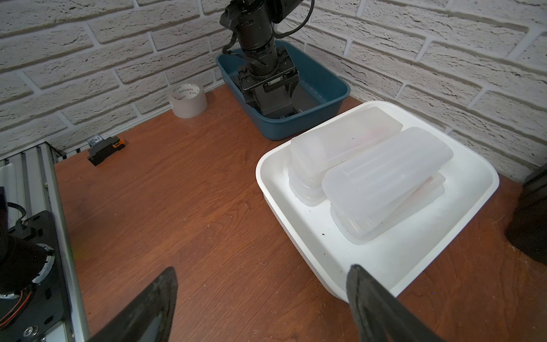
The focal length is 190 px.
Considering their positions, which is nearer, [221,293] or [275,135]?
[221,293]

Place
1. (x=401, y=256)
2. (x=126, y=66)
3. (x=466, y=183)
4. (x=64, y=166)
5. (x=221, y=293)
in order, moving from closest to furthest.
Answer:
1. (x=221, y=293)
2. (x=401, y=256)
3. (x=466, y=183)
4. (x=64, y=166)
5. (x=126, y=66)

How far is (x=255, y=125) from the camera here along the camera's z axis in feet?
1.614

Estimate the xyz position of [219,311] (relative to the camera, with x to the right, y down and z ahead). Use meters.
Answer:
(-0.060, 0.184, 0.263)

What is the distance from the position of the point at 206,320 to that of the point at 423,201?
1.254 feet

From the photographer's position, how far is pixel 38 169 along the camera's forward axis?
404mm

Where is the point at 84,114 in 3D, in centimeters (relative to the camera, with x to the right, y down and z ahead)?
(-44.5, -12.4, 47.5)

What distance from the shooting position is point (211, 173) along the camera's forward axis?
0.403 meters

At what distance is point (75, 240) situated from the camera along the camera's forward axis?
32.4 centimetres

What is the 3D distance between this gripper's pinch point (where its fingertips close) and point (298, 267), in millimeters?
226

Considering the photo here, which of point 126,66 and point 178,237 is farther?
point 126,66

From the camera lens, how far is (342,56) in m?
0.560

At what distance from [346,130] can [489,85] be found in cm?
30.3

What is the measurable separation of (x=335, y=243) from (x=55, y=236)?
468 millimetres

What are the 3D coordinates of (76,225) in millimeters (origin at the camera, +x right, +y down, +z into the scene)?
(-331, 96, 338)

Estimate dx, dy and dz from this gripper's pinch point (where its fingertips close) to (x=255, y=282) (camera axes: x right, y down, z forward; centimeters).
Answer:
(-1.2, 10.8, 18.8)

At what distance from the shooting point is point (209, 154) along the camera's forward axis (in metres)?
0.434

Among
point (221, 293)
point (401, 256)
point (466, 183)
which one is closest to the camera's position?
point (221, 293)

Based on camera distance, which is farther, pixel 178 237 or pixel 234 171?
pixel 234 171

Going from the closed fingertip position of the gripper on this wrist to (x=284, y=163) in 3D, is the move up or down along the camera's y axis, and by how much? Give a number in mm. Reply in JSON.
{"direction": "up", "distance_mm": 59}

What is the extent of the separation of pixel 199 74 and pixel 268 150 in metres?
0.373

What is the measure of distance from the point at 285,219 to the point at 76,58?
0.543 m

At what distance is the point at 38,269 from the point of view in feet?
0.903

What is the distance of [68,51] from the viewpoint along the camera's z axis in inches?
15.78

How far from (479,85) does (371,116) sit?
0.240m

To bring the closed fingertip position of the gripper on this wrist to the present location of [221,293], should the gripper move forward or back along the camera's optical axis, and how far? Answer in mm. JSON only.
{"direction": "forward", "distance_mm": 181}

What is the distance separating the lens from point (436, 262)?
294 millimetres
